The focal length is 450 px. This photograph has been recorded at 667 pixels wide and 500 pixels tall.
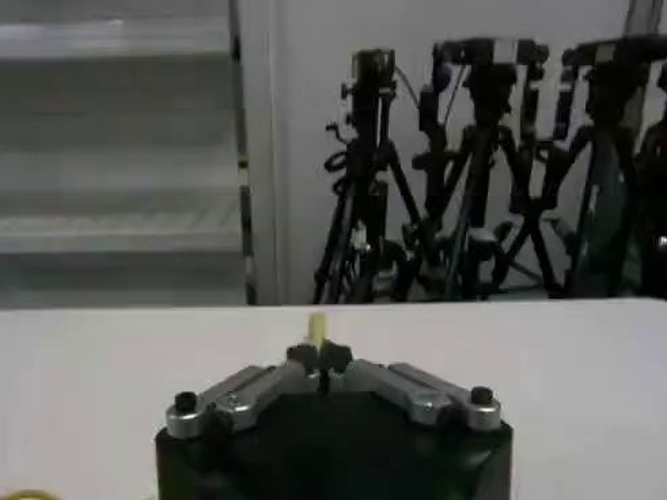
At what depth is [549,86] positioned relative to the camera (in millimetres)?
1334

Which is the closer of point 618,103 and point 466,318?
point 466,318

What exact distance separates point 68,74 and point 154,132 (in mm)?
249

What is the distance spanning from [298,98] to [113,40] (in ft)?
2.098

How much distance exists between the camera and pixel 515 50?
969mm

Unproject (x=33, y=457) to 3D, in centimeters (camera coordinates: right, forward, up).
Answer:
(-18.1, 25.6, -12.4)

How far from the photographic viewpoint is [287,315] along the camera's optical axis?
0.423m

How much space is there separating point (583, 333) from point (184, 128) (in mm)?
1056

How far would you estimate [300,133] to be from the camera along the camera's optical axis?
4.430 ft

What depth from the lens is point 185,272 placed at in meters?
1.237

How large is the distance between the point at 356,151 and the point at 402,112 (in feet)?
1.458

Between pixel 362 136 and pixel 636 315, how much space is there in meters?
0.669

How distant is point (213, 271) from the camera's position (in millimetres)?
1236

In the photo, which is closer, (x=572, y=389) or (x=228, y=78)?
(x=572, y=389)

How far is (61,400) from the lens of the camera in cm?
30.5

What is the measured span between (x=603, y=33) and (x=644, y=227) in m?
0.715

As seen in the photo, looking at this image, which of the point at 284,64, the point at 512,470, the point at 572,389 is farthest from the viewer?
the point at 284,64

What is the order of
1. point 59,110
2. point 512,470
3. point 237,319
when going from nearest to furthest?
point 512,470 < point 237,319 < point 59,110

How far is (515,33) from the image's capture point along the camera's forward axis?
4.395 ft

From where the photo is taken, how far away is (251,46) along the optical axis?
3.748 ft

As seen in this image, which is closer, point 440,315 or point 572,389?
point 572,389

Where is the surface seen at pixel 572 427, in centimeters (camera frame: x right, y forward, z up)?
(15.1, 28.8, -11.2)

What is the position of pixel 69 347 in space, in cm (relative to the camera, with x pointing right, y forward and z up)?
(-22.4, 36.6, -8.2)
